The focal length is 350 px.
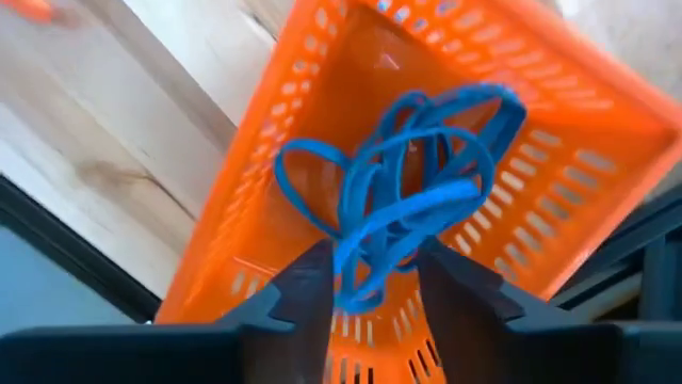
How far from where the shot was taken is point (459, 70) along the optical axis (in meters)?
0.136

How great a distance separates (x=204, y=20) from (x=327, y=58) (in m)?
0.049

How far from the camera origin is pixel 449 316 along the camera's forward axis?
7.9 cm

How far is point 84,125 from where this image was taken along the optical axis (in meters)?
0.143

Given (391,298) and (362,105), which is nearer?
(362,105)

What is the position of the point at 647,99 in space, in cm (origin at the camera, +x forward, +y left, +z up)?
(9.2, -8.0, 2.5)

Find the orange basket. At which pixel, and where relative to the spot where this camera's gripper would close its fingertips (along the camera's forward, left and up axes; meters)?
(321, 118), offset (0.034, 0.022, 0.048)

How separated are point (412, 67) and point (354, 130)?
34mm

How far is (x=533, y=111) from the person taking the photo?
13.7 centimetres

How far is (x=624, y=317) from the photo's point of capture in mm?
178

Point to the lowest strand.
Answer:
[347, 275]

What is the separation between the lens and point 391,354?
0.540 ft

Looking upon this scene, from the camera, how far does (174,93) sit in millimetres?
140

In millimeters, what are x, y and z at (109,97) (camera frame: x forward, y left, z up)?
(139, 97, 38)

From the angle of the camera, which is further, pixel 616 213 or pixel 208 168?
pixel 208 168

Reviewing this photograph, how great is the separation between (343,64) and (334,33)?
0.048ft

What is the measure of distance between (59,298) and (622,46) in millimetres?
290

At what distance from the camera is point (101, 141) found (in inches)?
5.74

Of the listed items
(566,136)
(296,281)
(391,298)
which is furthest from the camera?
(391,298)
